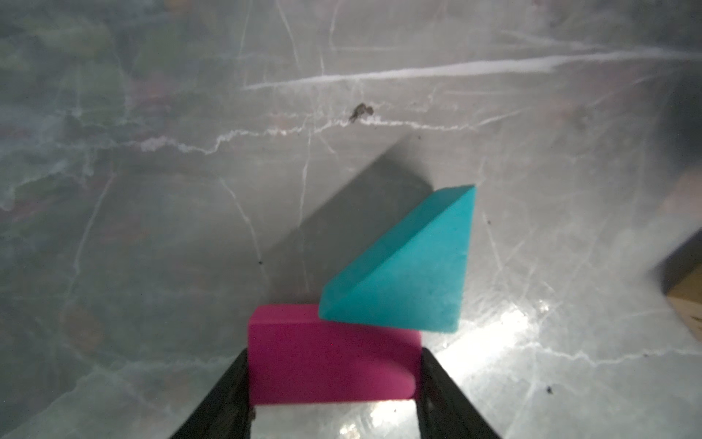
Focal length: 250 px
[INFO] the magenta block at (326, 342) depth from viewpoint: 3.3 in
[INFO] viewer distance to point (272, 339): 3.3 in
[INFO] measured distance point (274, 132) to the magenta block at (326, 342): 3.0 in
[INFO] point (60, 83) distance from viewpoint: 3.9 in
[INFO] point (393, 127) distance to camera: 3.8 in
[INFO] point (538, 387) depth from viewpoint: 3.9 in
